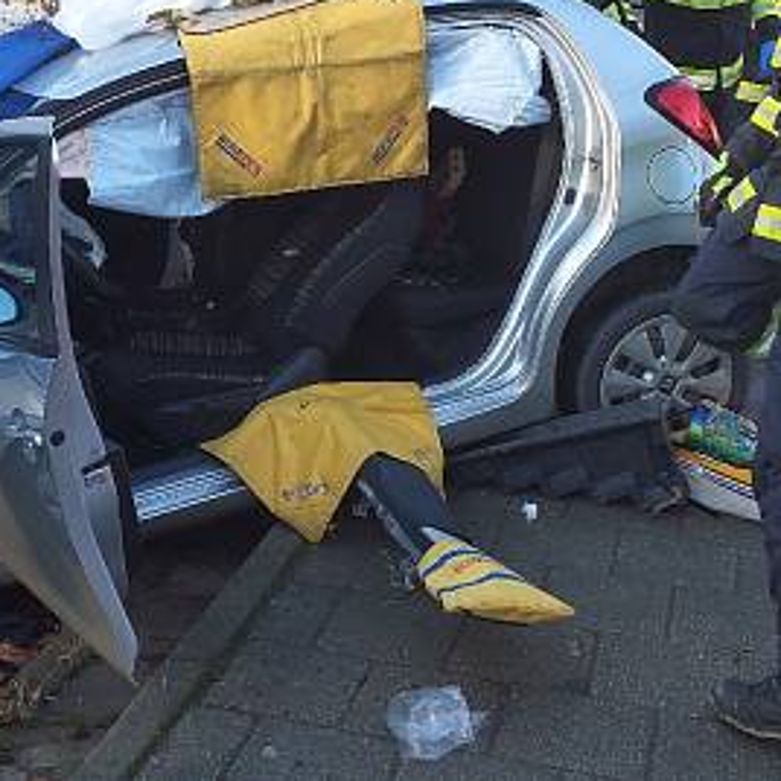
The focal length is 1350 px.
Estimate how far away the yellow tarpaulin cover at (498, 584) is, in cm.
313.3
